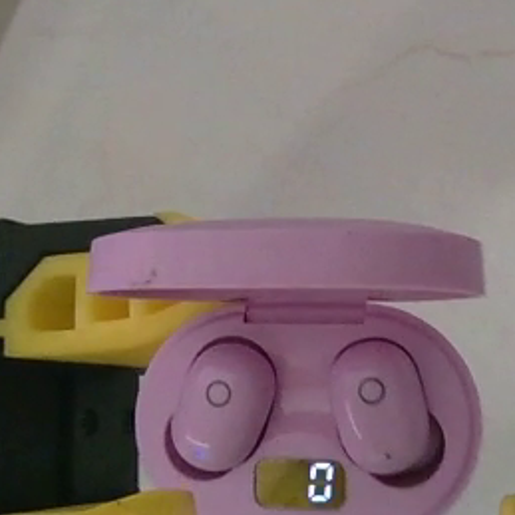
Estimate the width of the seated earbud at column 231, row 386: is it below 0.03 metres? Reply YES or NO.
YES
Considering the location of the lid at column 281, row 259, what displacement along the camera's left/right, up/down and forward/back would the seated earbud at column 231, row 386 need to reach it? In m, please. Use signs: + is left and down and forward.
(-0.010, -0.021, -0.026)
